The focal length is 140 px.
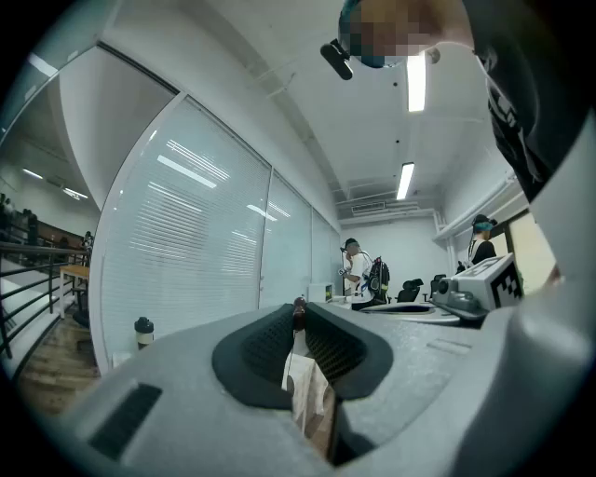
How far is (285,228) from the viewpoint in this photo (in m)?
1.642

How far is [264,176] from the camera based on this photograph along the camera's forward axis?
1.394m

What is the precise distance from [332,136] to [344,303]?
2.725 m

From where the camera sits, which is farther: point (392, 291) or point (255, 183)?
point (392, 291)

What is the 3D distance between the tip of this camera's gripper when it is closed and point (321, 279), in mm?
2578

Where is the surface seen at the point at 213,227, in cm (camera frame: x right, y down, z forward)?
(-58.1, -6.4, 87.5)

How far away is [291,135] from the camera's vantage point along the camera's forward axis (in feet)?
6.623

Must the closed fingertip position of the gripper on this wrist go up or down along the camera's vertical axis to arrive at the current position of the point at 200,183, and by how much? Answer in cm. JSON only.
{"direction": "up", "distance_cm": 41.5}

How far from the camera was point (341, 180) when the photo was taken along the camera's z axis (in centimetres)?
320.6

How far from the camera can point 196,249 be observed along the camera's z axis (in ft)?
2.478

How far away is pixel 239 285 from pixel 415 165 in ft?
12.325

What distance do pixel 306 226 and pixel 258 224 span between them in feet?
3.430

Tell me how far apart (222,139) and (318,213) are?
204.7 centimetres

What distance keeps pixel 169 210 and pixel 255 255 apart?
741 millimetres

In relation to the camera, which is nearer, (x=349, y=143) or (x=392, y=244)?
(x=349, y=143)

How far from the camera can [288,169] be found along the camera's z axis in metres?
1.827

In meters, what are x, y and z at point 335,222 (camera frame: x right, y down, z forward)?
(1.046, -0.424, 3.887)

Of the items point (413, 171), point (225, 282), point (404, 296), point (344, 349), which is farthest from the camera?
point (413, 171)

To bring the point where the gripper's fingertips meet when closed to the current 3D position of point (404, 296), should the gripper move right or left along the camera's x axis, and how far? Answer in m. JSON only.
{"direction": "right", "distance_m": 1.650}

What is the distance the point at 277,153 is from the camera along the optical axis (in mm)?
1613

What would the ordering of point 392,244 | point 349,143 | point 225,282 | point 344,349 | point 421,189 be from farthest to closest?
point 392,244 → point 421,189 → point 349,143 → point 225,282 → point 344,349

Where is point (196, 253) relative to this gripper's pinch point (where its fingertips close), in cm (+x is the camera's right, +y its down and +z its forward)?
(-63.8, 5.0, 63.9)

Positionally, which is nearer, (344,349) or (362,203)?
(344,349)

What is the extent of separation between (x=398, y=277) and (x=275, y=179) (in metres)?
3.989

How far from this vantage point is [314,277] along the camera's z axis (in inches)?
88.59

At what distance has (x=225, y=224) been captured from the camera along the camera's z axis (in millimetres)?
962

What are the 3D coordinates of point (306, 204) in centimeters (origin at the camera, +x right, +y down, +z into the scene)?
(13.3, -53.6, 226.4)
